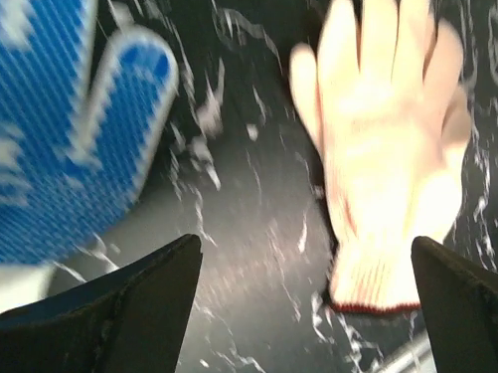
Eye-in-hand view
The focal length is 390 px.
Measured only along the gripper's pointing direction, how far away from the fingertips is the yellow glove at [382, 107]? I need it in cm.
11.9 cm
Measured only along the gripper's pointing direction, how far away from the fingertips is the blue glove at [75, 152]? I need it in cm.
4.0 cm
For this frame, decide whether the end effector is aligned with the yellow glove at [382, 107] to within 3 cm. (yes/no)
No
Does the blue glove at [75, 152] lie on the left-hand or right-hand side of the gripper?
Left
